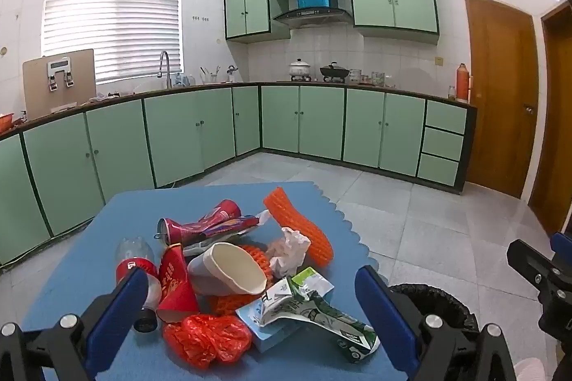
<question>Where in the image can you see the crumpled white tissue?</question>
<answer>column 289, row 251</answer>
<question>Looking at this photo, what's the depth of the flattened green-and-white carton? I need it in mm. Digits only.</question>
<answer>227</answer>
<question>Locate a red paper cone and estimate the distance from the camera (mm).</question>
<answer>column 175, row 288, 268 mm</answer>
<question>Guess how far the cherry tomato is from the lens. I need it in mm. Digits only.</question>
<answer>no cherry tomato visible</answer>
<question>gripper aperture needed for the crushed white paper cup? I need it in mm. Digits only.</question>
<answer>84</answer>
